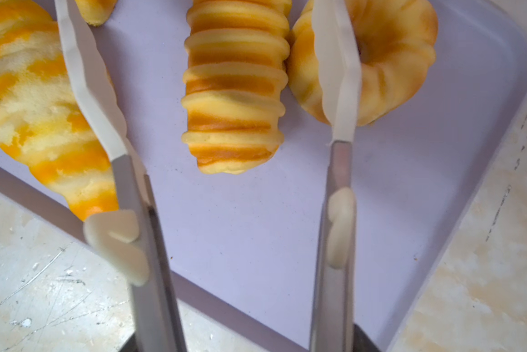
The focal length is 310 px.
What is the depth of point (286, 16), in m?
0.204
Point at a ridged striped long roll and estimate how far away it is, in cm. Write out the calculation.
Position in the image: (236, 78)
Edge pixels: (185, 43), (289, 48)
Size in pixels = √((289 − 185)² + (48 − 43)²) = 104 px
Real size ≈ 6.5 cm
Distance = focal length × real size / size in pixels = 310 × 6.5 / 104 = 19.4 cm
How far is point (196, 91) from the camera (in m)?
0.187
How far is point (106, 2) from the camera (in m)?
0.205
